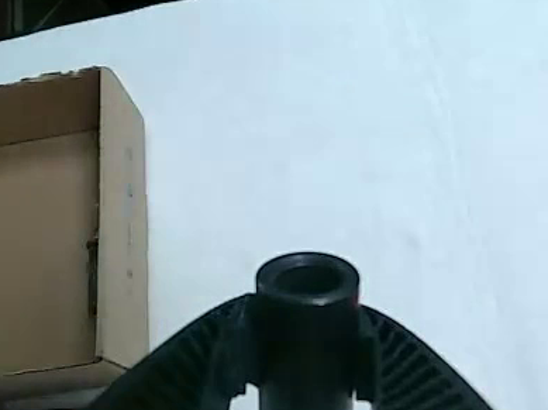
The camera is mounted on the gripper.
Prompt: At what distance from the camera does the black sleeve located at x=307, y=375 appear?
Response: ~12.8 centimeters

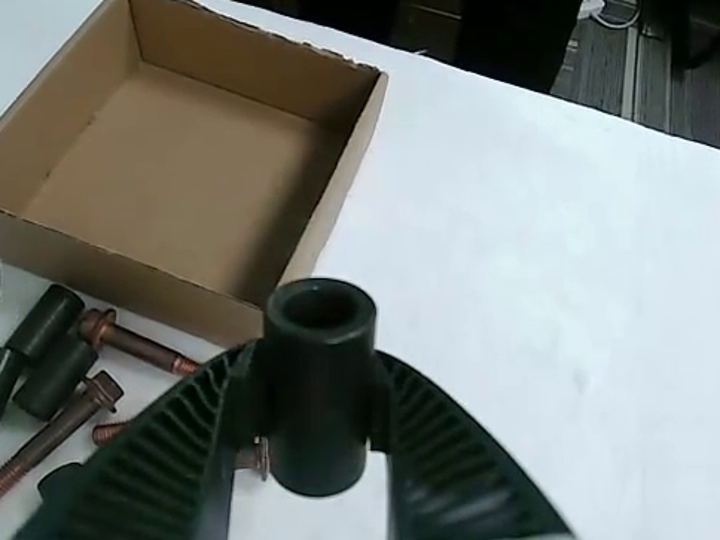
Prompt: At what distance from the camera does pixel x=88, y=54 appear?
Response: ~34.0 centimeters

